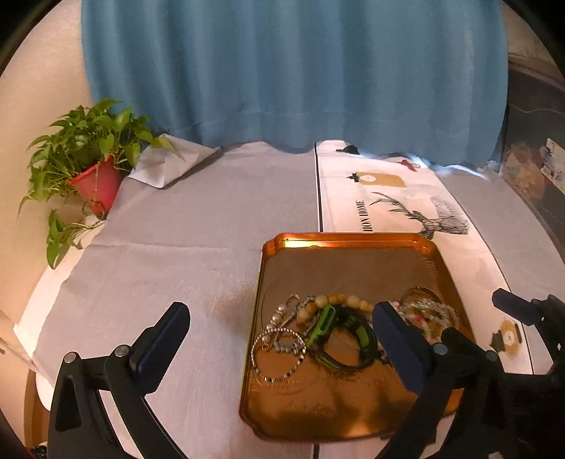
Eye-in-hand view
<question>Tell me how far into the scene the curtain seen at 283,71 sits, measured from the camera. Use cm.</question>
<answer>approximately 39.5 cm</answer>
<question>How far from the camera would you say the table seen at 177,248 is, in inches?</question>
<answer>approximately 12.9 in</answer>
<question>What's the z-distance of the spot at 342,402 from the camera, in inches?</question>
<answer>approximately 6.1 in</answer>
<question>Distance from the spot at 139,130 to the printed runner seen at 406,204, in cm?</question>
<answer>approximately 58.8 cm</answer>
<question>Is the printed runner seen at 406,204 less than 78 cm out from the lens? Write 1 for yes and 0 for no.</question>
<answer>1</answer>
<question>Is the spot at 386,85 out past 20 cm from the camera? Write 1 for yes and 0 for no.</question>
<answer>1</answer>
